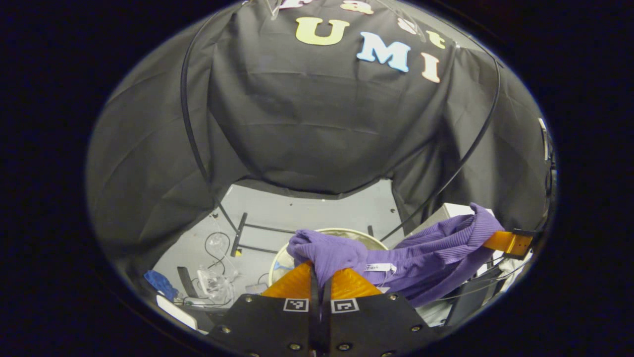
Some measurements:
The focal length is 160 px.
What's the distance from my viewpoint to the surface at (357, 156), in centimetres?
~109.7cm
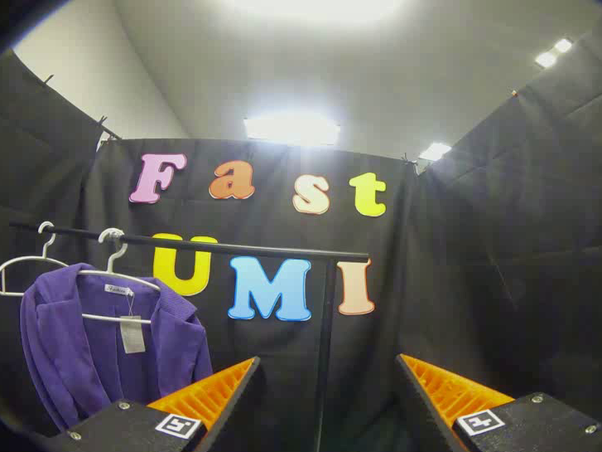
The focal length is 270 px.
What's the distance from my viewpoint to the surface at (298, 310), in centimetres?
~120.8cm
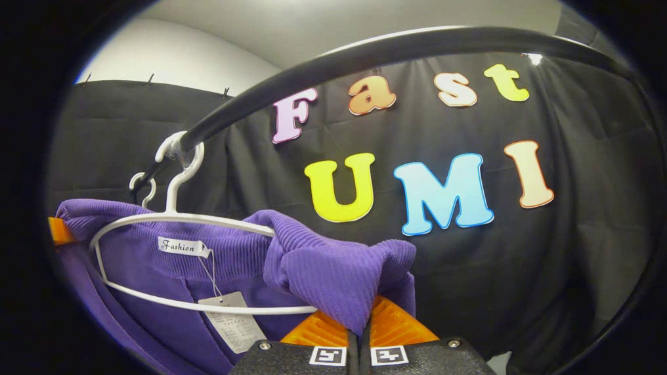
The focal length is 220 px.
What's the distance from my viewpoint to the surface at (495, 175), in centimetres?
~70.5cm
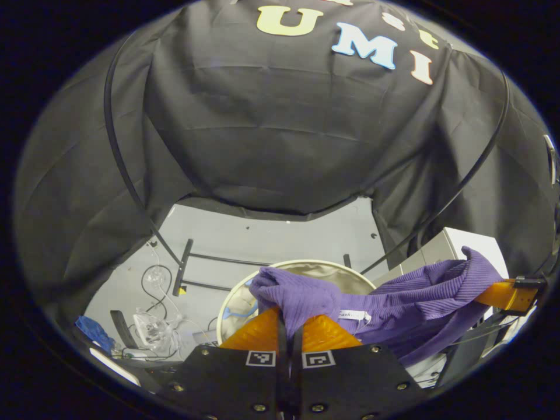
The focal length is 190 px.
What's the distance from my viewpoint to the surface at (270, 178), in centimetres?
~102.2cm
